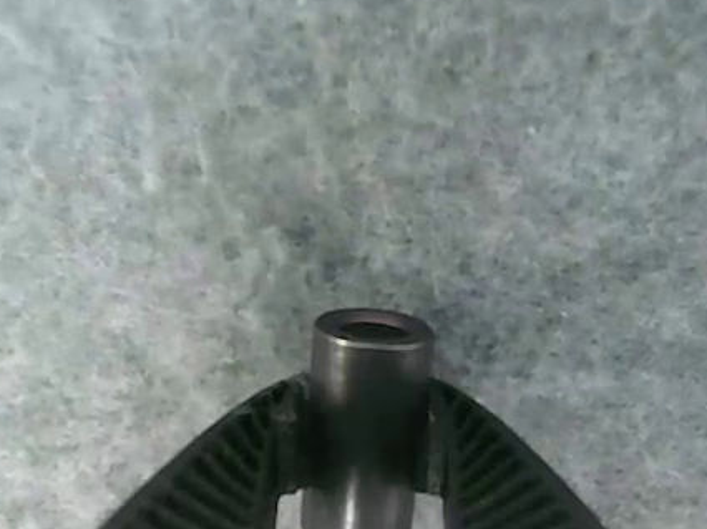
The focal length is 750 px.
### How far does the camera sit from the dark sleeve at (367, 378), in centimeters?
10.7cm

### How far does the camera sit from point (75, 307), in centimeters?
13.3cm

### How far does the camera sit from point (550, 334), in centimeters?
12.2cm

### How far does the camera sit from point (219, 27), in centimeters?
11.7cm

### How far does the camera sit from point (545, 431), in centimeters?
12.6cm

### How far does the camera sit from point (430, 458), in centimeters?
11.2cm

